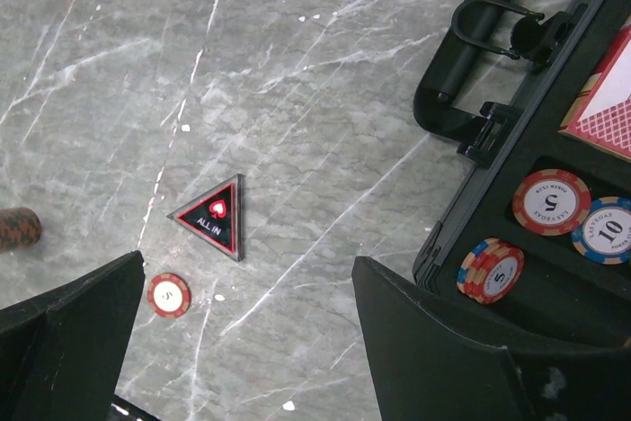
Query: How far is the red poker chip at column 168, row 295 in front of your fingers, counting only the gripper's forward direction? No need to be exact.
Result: 3 inches
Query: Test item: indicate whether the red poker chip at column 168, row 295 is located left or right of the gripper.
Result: Left
